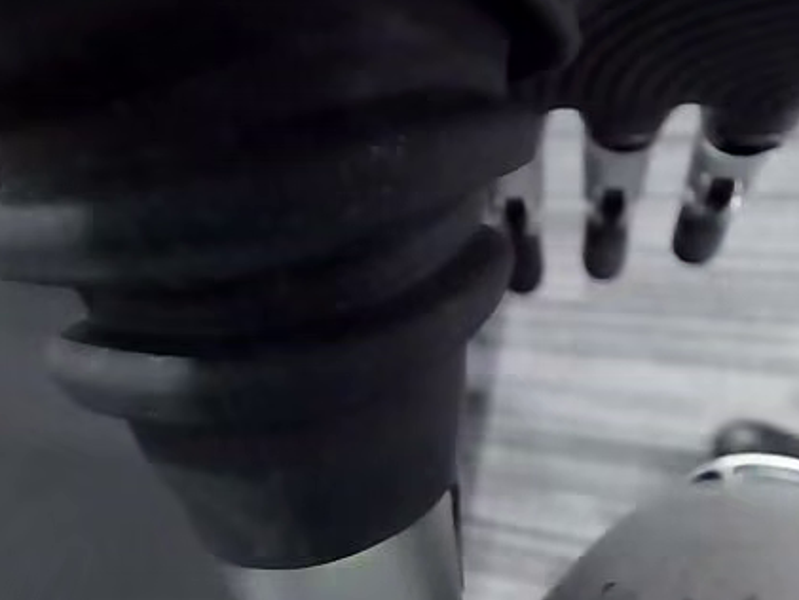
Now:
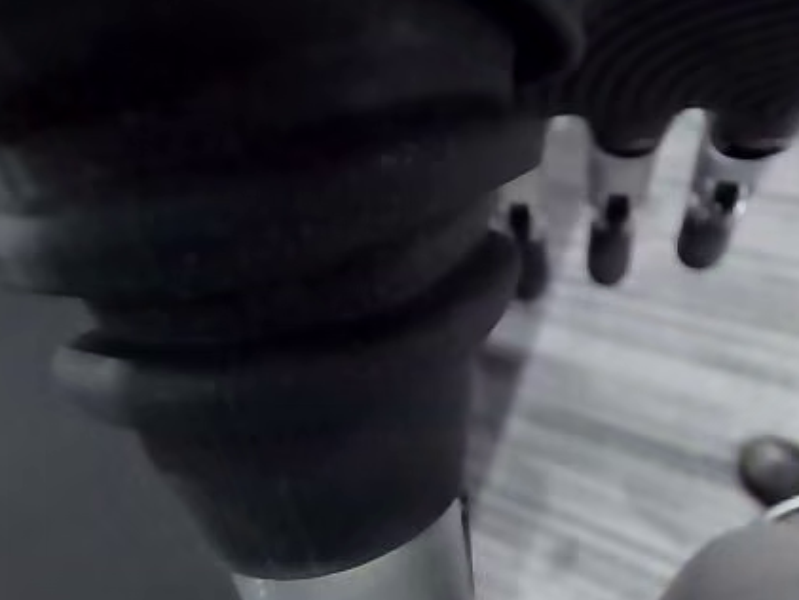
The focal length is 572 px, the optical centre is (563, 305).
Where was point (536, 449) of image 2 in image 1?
[508, 472]
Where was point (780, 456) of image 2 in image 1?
[752, 438]
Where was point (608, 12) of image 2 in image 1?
on the gripper
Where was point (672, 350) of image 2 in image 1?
[634, 354]
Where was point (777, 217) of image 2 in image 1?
hidden
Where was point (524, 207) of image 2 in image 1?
on the gripper
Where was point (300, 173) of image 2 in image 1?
on the gripper
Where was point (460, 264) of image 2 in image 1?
on the gripper
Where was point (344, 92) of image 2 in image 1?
on the gripper
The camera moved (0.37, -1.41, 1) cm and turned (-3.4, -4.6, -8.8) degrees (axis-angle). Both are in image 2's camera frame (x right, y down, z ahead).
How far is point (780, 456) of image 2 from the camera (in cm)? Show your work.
Match in image 1: (752, 438)
Lens distortion: small
Without the rotation = (752, 438) rotated by (3.4, 4.6, 8.8) degrees = (781, 437)
Disparity in y = 437 - 456 = -19 px
Pixels from centre = 437 - 305 = 132 px
Depth = (focal length * move down - pixels from centre * move ahead) / disparity = (572 * (-1.41) - 132 * 1) / (-19) = (-806.52 - 132) / (-19) = -938.52 / (-19) = 49.4 cm
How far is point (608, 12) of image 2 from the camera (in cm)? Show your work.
Match in image 1: it moves with the camera, so can't triangulate
Depth by eye: about 7.0 cm
